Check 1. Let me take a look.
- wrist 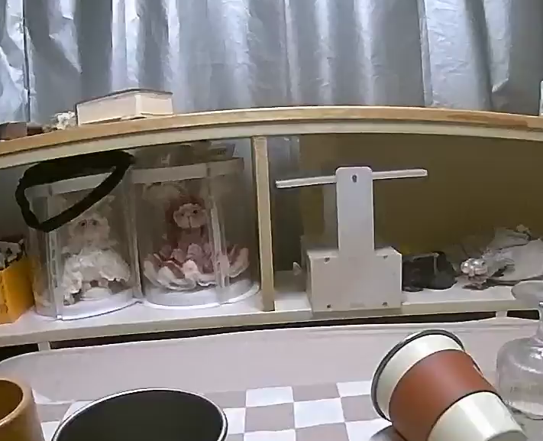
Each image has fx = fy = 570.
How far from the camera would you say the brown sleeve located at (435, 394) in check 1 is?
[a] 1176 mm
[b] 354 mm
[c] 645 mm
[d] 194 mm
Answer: b
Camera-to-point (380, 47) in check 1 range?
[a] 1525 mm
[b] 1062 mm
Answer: b
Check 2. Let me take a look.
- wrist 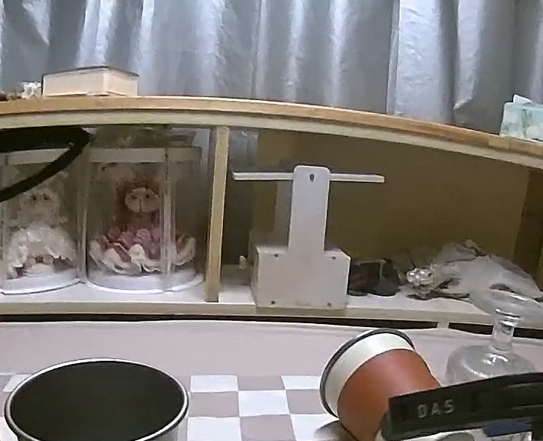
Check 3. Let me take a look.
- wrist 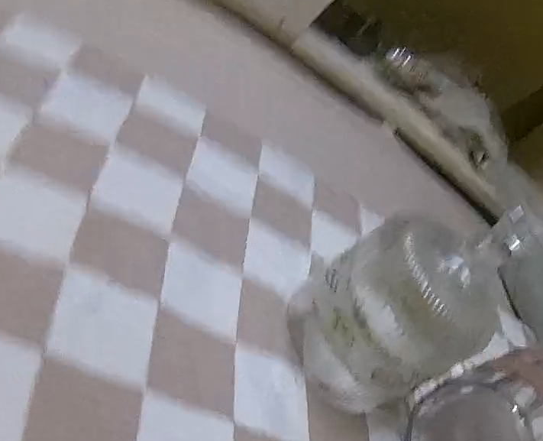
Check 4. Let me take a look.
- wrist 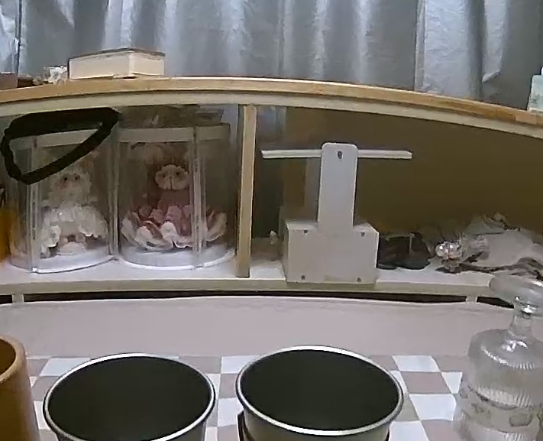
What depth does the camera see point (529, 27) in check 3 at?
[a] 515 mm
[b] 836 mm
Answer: b
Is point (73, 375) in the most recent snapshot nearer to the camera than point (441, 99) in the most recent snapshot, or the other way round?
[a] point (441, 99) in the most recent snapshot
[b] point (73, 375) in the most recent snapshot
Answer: b
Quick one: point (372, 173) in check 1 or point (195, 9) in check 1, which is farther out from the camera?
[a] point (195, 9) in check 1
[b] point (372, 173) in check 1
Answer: a
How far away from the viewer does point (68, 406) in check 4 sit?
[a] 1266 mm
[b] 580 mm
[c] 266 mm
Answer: c
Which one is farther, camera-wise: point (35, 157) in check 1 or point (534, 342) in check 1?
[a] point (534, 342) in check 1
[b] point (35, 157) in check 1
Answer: b
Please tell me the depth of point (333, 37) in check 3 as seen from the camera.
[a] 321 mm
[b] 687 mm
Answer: b
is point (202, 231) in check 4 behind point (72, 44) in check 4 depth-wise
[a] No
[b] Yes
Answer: a
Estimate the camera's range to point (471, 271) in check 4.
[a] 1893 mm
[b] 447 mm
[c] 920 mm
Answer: c
